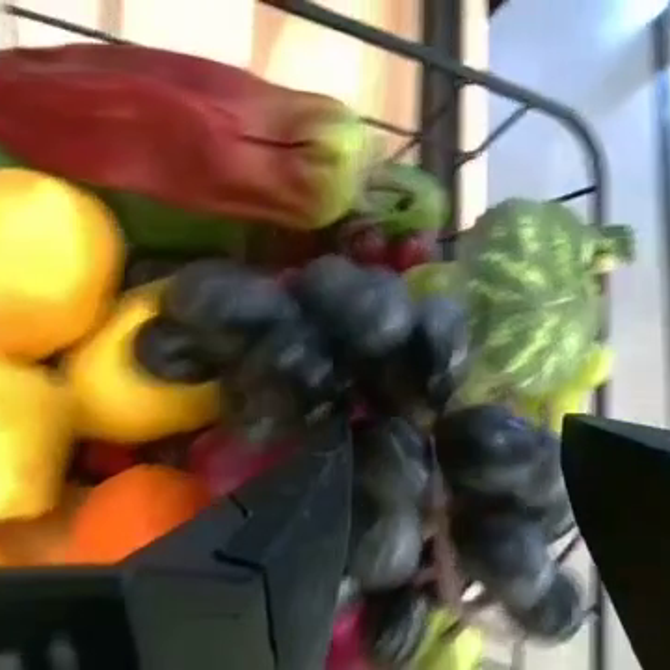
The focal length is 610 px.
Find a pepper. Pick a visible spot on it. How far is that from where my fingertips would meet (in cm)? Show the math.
Where the fingertips would meet: pixel (462, 439), depth ≈ 10.9 cm
Pepper: pixel (146, 121), depth ≈ 16.1 cm
Ahead = object depth - fingertip depth = 16.1 - 10.9 = 5.2 cm
Right of the fingertips ≈ -8.0 cm
Down from the fingertips ≈ -7.6 cm
Distance = √(ahead² + right² + down²) = √(5.2² + (-8.0)² + (-7.6)²) = 12.2 cm
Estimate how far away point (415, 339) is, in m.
0.132
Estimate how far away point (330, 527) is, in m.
0.083
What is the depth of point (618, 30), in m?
1.858
